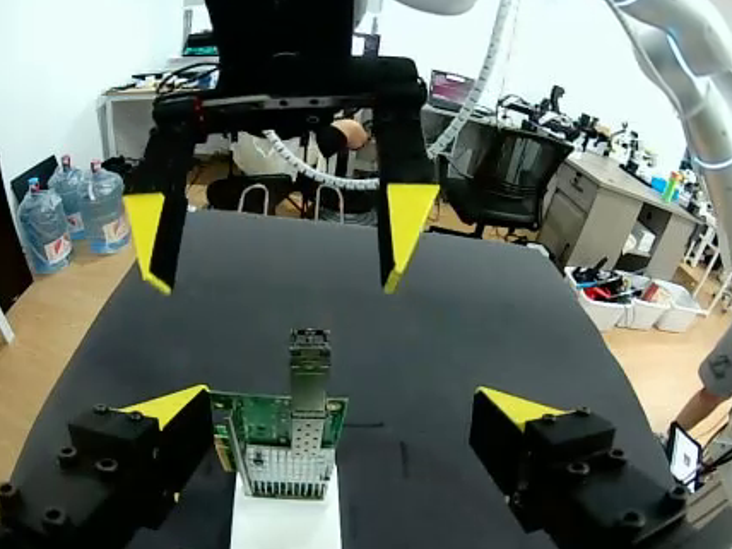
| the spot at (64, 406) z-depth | 0.24m |
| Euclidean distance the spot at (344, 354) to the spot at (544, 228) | 2.00m |
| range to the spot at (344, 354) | 0.38m |
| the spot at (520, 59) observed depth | 2.40m |
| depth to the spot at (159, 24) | 2.18m |
